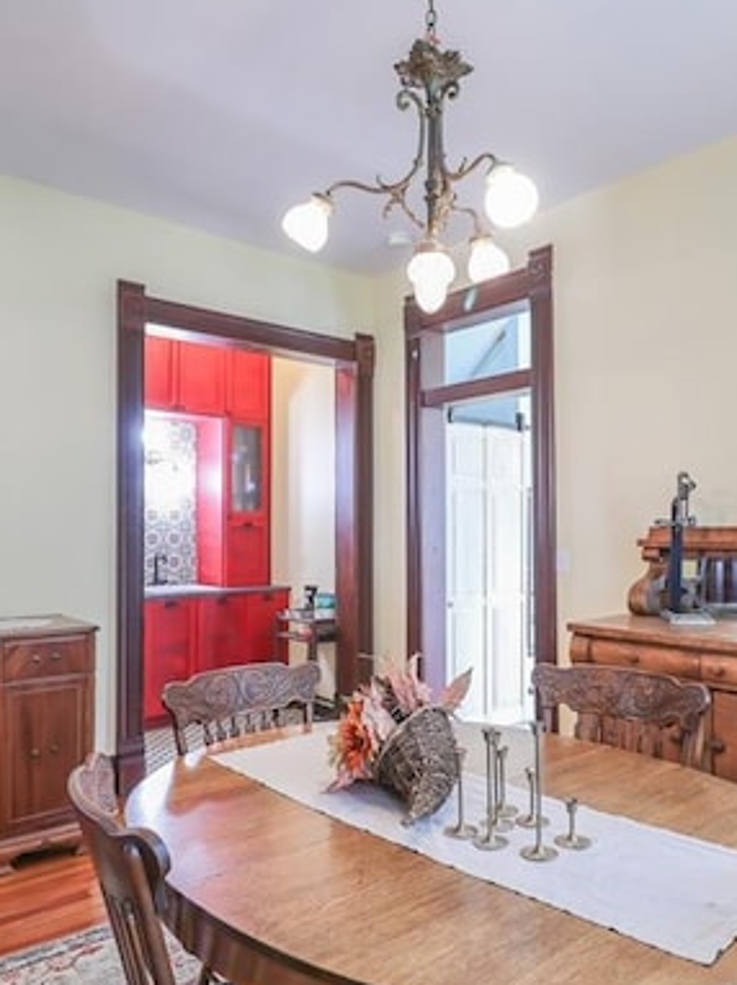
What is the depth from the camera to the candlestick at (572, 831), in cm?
134.4
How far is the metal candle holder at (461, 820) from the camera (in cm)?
140.0
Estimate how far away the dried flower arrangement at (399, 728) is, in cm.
153.0
